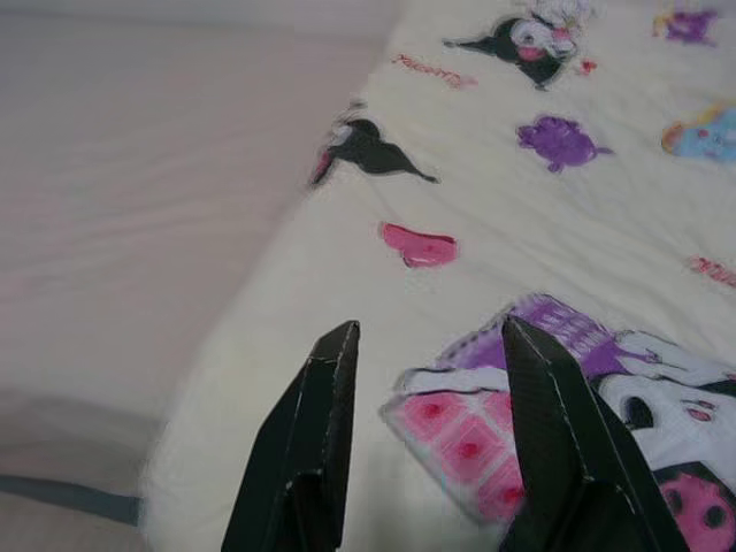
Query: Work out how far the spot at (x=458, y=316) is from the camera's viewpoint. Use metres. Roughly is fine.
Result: It's about 0.31 metres away.
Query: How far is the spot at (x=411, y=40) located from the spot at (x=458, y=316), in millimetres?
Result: The distance is about 573 millimetres.
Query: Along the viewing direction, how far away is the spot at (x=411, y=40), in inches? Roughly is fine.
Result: Close to 29 inches.
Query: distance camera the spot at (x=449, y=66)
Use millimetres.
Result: The depth is 675 millimetres.
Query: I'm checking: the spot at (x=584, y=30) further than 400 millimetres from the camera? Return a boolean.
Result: true
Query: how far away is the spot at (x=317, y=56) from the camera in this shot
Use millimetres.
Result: I'd say 816 millimetres.
